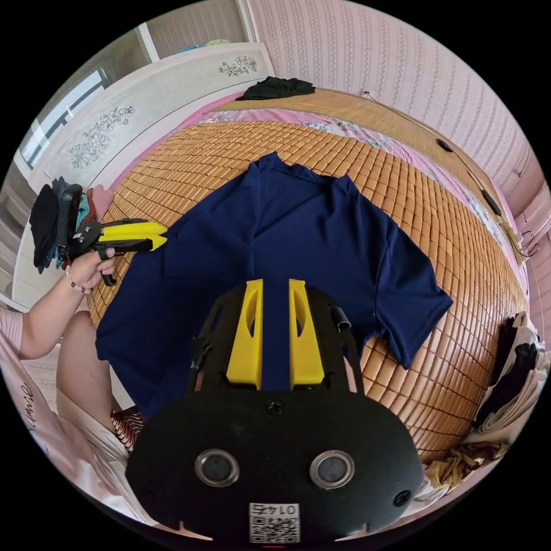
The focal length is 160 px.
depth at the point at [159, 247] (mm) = 302
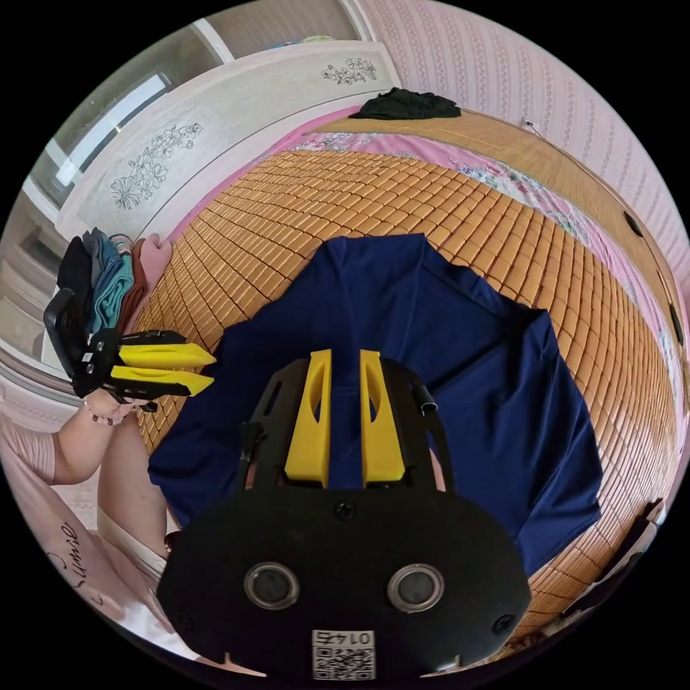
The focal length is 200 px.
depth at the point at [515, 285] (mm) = 217
